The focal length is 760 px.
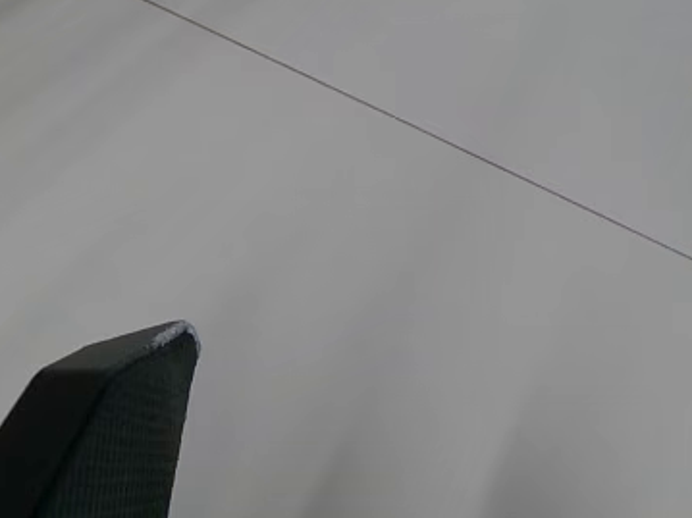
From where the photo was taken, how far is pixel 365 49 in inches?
10.21

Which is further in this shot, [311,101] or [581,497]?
[311,101]

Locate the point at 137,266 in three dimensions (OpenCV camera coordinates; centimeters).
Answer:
(-5.0, 0.2, 18.5)

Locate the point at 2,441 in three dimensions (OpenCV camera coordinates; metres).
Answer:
(-0.030, 0.016, 0.068)

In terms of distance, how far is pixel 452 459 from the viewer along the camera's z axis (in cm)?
16.4

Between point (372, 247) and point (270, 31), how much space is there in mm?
96

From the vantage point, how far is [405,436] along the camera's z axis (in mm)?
166

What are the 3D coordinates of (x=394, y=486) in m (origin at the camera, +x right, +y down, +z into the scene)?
(0.010, 0.048, 0.158)

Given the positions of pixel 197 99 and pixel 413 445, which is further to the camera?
pixel 197 99

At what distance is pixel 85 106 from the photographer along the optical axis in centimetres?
21.9

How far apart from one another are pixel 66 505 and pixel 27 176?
0.501 ft

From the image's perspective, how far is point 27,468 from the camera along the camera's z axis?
6.4 centimetres

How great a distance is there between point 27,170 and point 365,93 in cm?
10.3

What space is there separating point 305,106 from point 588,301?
4.05 inches

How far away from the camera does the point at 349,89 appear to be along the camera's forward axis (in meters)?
0.243

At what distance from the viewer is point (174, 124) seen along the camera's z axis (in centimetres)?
22.0

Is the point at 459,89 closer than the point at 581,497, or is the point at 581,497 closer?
the point at 581,497

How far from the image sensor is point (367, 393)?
17.1cm

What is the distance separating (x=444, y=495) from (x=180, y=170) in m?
0.111

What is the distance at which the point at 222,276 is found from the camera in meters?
0.187

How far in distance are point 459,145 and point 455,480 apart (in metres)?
0.112
